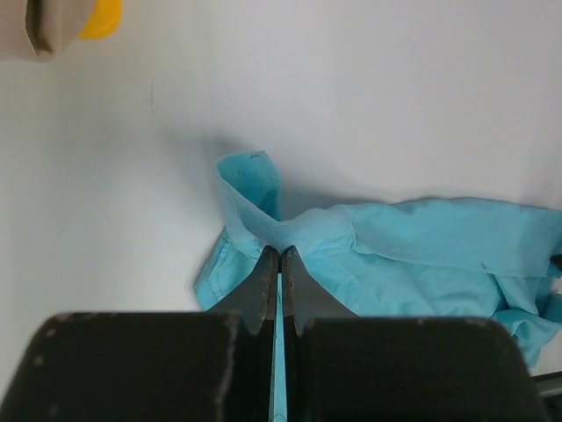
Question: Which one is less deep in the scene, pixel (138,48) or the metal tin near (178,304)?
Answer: I'd need a view that shows the metal tin, and this one doesn't.

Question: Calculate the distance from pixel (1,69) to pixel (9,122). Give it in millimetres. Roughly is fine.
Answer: 35 mm

